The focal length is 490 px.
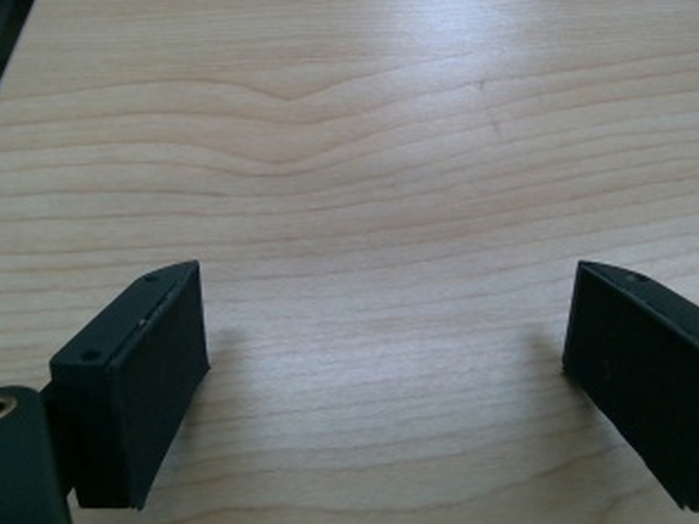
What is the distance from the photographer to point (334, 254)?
11.8 cm

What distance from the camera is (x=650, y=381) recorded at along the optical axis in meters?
0.07

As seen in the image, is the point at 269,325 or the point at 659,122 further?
the point at 659,122

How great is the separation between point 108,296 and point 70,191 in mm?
36

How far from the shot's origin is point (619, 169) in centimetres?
12.9

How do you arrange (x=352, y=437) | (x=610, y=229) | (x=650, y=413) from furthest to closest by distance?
(x=610, y=229) → (x=352, y=437) → (x=650, y=413)

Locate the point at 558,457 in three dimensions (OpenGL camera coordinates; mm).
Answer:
(41, -38, -95)

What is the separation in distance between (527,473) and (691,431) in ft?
0.12

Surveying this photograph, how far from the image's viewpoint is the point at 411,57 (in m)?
0.15

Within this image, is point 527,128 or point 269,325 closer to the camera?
point 269,325

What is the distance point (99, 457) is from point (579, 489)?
8.4cm

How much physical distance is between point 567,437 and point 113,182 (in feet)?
0.41

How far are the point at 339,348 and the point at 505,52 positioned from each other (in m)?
0.11

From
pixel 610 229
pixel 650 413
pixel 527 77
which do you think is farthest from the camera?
pixel 527 77

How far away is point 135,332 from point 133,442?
15 mm

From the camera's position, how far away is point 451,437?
0.319 ft

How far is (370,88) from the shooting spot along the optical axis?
0.15 meters

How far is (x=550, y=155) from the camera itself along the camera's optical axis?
13.2cm

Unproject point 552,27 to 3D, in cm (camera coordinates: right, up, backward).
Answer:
(6.6, 7.6, -15.7)

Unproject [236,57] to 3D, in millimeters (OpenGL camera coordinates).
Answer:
(-36, 65, -153)

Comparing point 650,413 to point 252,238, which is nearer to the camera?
point 650,413

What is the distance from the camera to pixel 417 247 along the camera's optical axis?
0.12 m

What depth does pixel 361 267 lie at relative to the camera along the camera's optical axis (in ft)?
0.38
